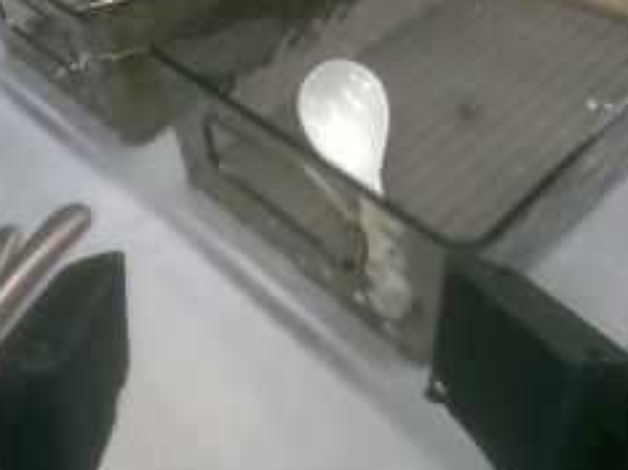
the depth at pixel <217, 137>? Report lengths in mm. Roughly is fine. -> 235 mm
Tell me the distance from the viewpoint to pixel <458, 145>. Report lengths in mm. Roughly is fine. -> 296 mm
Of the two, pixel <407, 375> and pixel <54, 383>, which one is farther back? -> pixel <407, 375>
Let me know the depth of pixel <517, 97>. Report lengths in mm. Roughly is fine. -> 317 mm
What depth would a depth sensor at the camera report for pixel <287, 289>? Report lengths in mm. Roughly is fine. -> 247 mm
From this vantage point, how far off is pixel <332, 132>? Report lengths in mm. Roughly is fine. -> 282 mm
